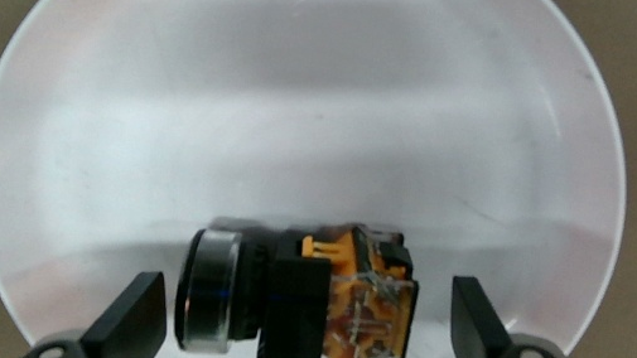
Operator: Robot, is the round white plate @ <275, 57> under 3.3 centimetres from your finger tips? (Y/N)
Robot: N.
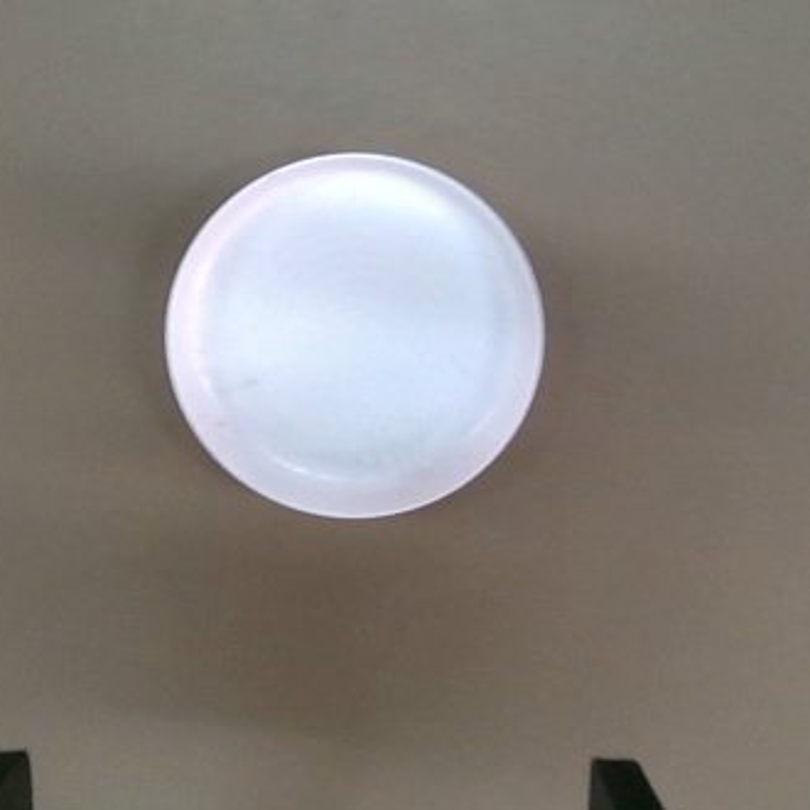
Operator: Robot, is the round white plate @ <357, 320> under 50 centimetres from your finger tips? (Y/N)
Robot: Y.
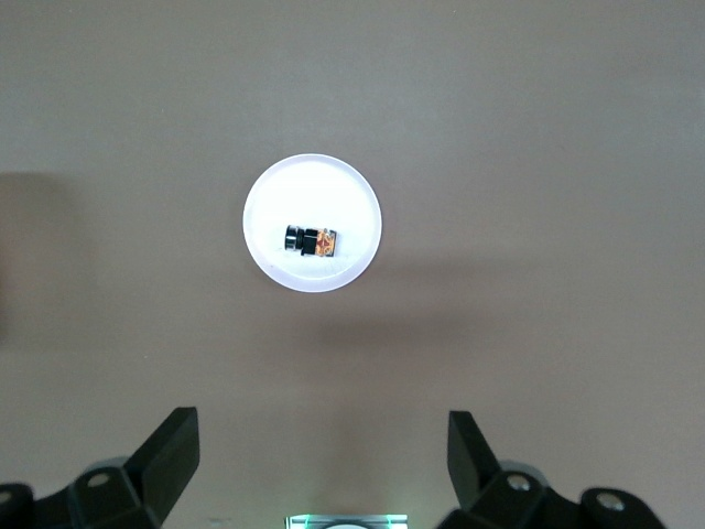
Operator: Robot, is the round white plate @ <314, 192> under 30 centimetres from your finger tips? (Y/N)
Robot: N.
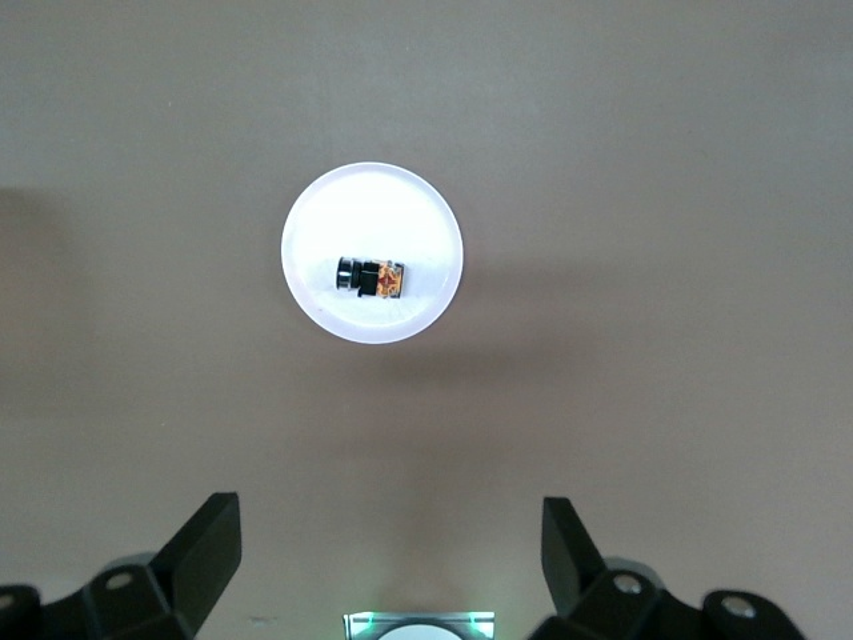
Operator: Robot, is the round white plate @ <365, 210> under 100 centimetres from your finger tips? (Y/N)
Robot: Y.
